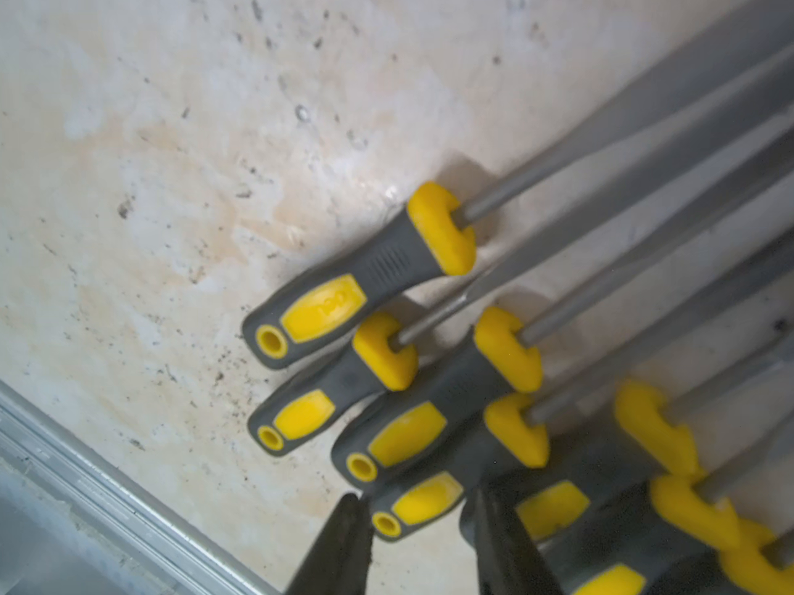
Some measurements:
<question>Quick one: fingertip distance to the handle located at 428,498? Use a full sentence.</question>
<answer>Measured from the fingertips, the handle located at 428,498 is 0.9 centimetres away.</answer>
